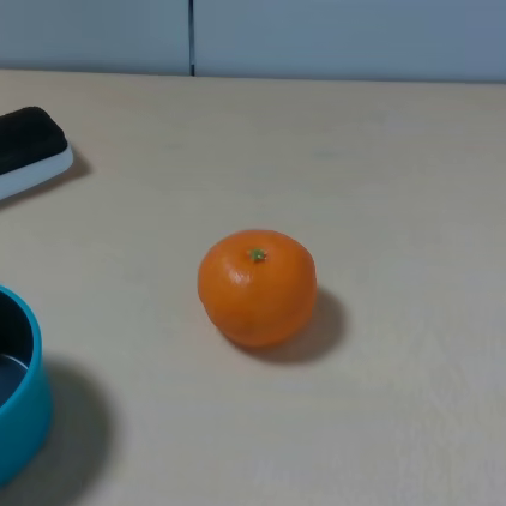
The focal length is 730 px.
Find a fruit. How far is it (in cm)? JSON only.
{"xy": [257, 284], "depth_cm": 39.3}
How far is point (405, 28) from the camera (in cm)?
60.6
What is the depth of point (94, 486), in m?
0.372
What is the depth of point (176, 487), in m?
0.373
